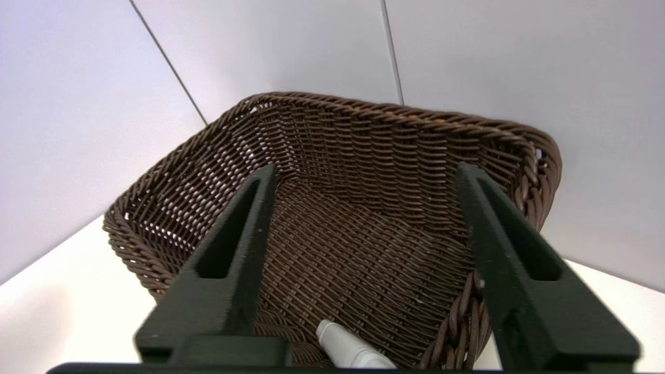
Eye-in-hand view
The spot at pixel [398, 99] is 0.11 metres above the work surface.
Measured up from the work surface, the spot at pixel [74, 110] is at 0.13 metres.
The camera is 0.23 metres above the work surface.
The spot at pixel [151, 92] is 0.11 metres above the work surface.
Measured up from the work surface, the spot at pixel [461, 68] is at 0.14 metres.
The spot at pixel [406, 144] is 0.09 metres above the work surface.
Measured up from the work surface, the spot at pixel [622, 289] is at 0.00 metres.
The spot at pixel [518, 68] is 0.14 metres above the work surface.
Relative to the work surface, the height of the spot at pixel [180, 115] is 0.06 metres.
